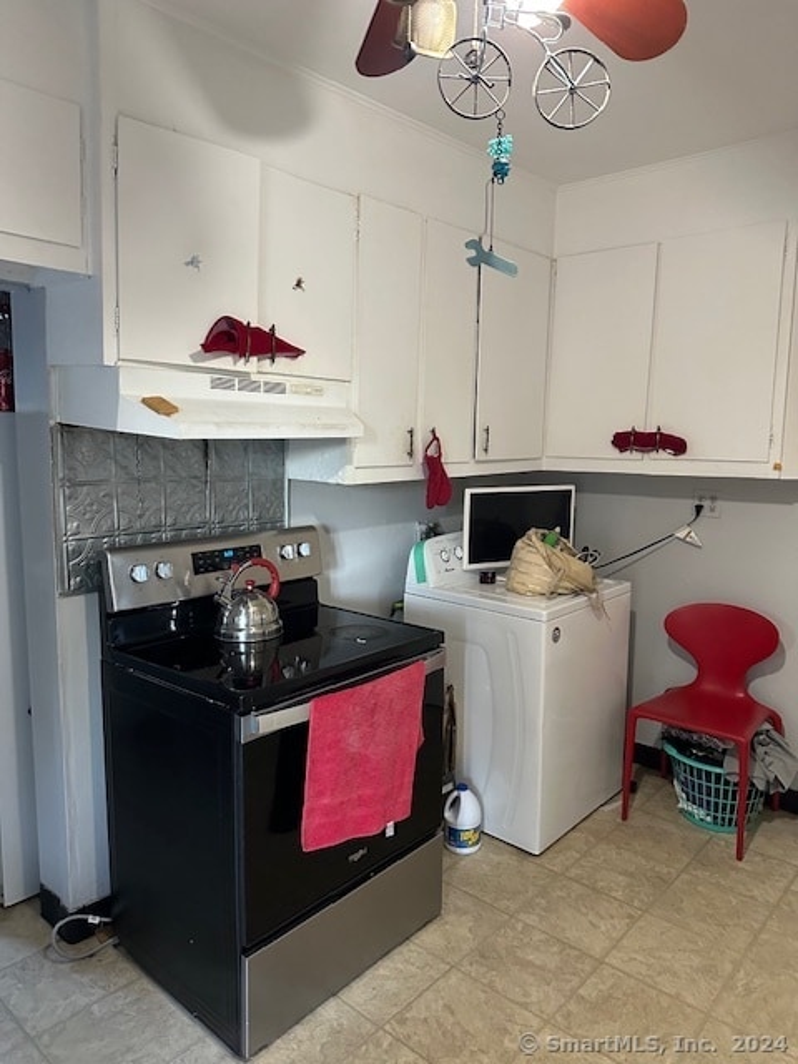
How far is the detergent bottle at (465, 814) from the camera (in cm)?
265.8
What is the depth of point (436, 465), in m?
2.52
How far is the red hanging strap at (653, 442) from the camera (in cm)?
280.3
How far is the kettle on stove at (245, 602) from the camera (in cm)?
208.2
